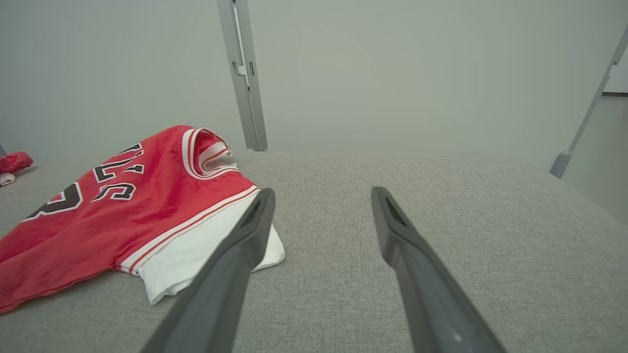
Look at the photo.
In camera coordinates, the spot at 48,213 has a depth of 10 inches.
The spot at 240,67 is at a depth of 27 inches.
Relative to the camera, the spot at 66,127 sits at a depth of 32 inches.
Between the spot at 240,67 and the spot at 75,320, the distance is 26 inches.
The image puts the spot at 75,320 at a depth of 8 inches.
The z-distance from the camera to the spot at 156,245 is 10 inches.
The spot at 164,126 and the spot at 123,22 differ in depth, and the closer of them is the spot at 123,22.
